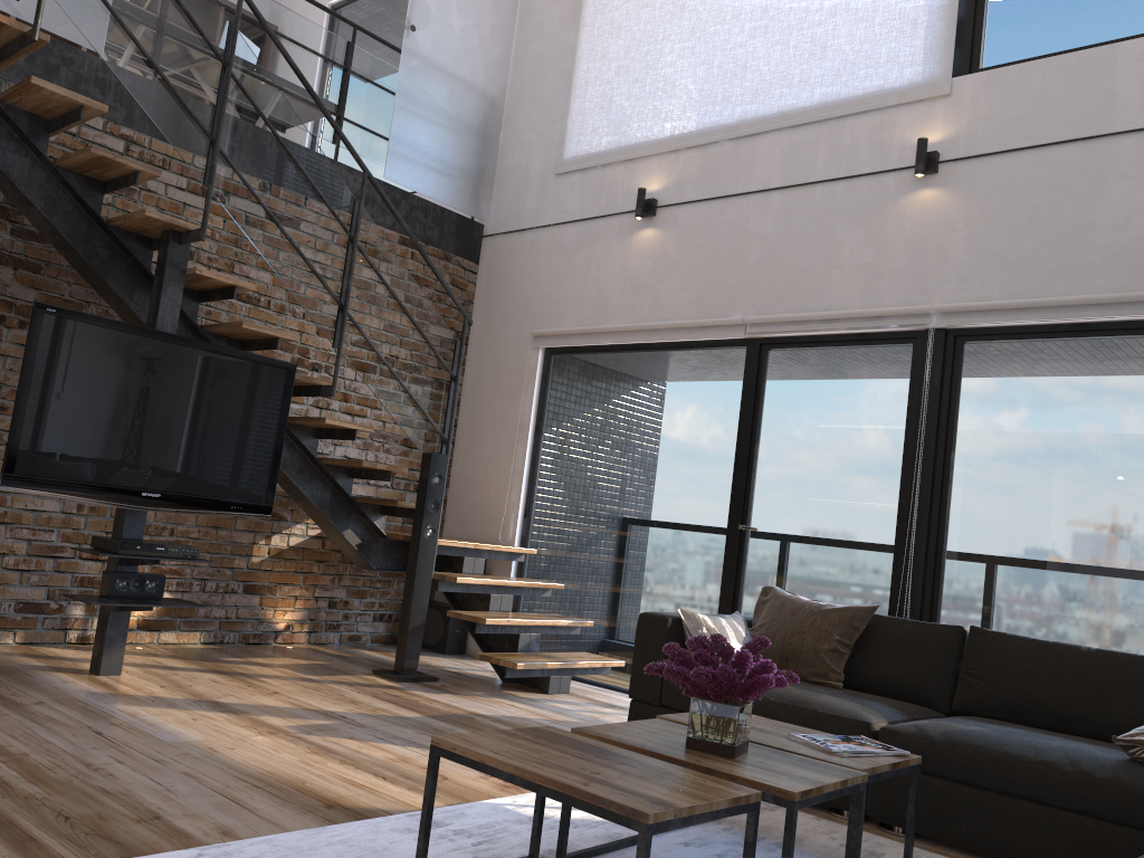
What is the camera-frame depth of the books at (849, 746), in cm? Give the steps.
Edges: (789, 735), (909, 753)
Physical size parallel to the image plane: about 34.6 cm
Apparent size = sqrt((909 - 789)^2 + (753 - 735)^2) = 121 px
Focal length: about 990 px
Depth = focal length * physical size / apparent size = 990 * 34.6 / 121 = 283.1 cm
